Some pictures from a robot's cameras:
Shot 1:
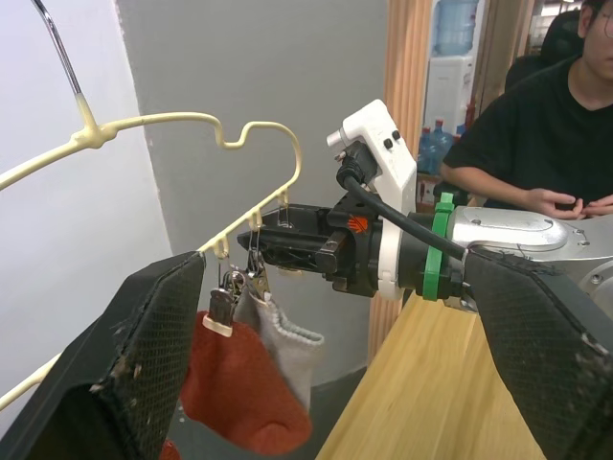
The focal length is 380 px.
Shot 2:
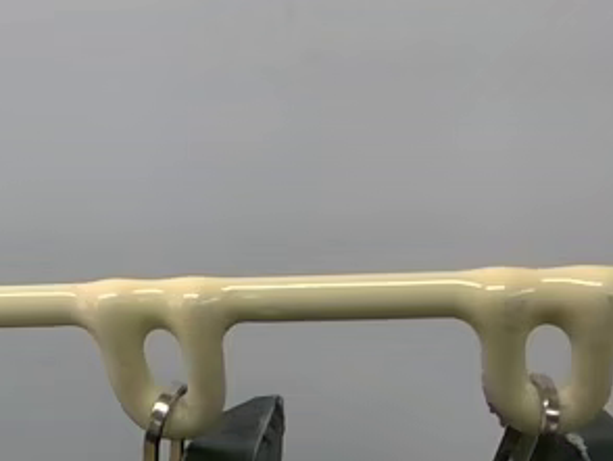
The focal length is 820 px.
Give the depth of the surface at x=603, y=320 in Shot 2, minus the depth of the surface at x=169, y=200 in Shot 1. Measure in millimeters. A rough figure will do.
-886 millimetres
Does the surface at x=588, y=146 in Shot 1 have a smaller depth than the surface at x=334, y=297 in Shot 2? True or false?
false
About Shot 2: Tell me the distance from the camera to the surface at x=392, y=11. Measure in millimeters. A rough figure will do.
approx. 732 millimetres
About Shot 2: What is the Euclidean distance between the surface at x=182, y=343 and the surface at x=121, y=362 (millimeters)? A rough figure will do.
approx. 8 millimetres
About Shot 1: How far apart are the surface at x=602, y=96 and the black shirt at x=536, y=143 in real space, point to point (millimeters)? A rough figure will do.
approx. 159 millimetres
